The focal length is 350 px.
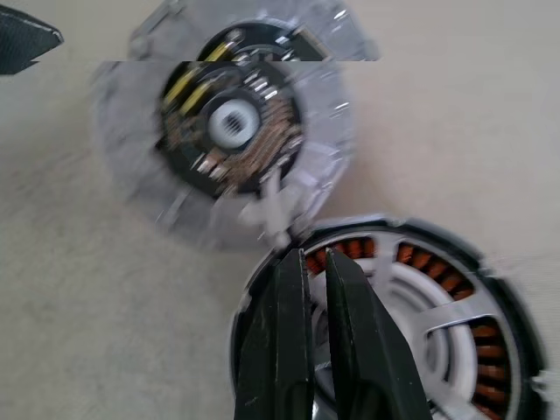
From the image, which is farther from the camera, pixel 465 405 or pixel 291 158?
pixel 291 158

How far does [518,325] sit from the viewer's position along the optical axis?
0.098 meters

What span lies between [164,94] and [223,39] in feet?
0.091

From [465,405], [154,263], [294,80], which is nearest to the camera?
[465,405]

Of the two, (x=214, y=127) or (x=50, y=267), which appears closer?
(x=214, y=127)

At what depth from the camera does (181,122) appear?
117mm

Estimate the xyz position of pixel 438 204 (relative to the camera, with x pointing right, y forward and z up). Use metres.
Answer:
(0.072, 0.152, 0.003)

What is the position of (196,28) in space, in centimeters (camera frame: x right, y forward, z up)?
(-2.7, 11.6, 6.2)

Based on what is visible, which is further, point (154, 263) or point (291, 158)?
point (154, 263)

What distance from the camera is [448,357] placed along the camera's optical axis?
98 millimetres

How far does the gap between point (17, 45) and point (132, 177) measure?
0.344 feet

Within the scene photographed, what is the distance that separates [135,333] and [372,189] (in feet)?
0.402

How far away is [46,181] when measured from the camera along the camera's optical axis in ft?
0.697

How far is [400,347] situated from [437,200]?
0.103m

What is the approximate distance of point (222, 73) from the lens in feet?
0.387

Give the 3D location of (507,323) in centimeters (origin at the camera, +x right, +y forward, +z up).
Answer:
(6.7, 9.8, -3.3)

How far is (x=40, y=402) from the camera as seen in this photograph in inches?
5.38

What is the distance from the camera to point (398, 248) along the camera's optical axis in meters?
0.110

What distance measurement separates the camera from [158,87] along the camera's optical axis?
0.115 meters

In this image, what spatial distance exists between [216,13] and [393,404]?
12.2 centimetres

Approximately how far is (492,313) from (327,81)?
0.295 ft

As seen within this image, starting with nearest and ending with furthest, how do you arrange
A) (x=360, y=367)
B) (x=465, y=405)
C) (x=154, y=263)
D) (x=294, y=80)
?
1. (x=360, y=367)
2. (x=465, y=405)
3. (x=294, y=80)
4. (x=154, y=263)

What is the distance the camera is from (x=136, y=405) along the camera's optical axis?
0.128m
